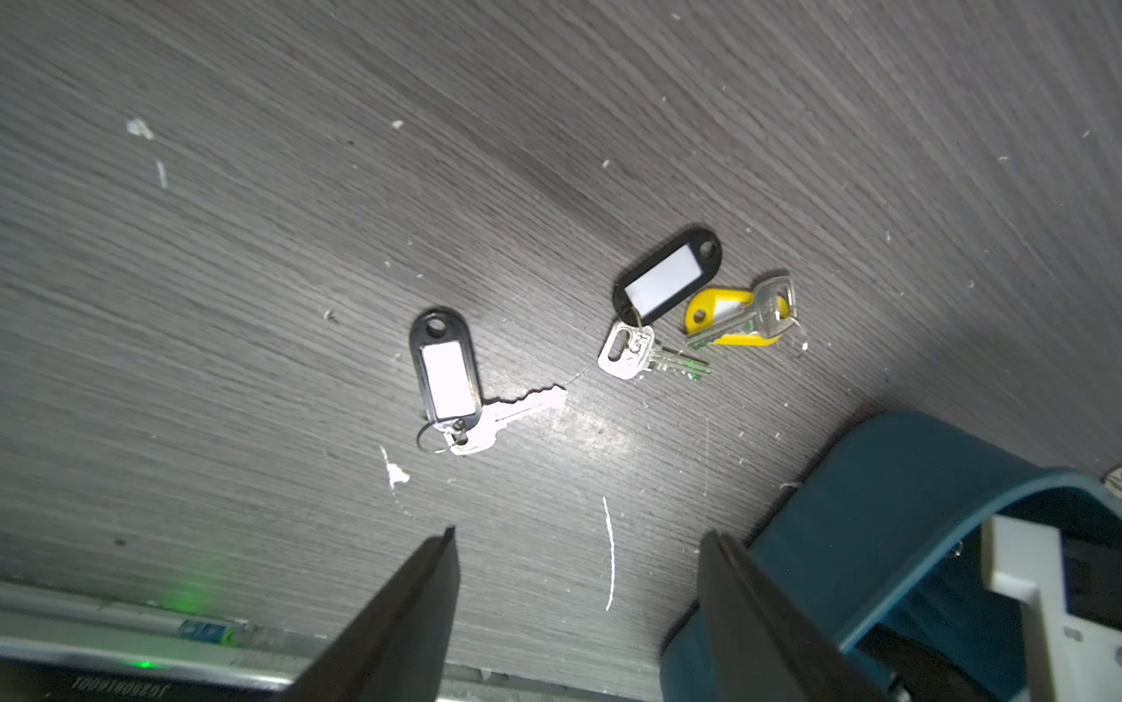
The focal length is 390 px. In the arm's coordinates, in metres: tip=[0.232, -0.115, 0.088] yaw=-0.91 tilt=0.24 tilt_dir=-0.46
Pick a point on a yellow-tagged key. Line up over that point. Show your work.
Yellow-tagged key: at (714, 303)
Spot straight below the gripper: (527, 398)
Error right in the image ≈ 0.080 m
Error up in the image ≈ 0.036 m
Image right, in the arm's axes = (cos(yaw), sin(yaw)) = (cos(-0.91), sin(-0.91)) = (0.614, -0.790)
Image up, in the arm's axes = (-sin(yaw), cos(yaw)) = (0.790, 0.614)
Move = error right × image right + error up × image up = 0.080 × (0.614, -0.790) + 0.036 × (0.790, 0.614) = (0.078, -0.041) m
Target = tip + move = (0.232, -0.115) + (0.078, -0.041) = (0.310, -0.156) m
Distance to move = √(0.078² + (-0.041)²) = 0.088 m
Lined up before the move (within 0.02 m)? 0.088 ≥ 0.02, so no
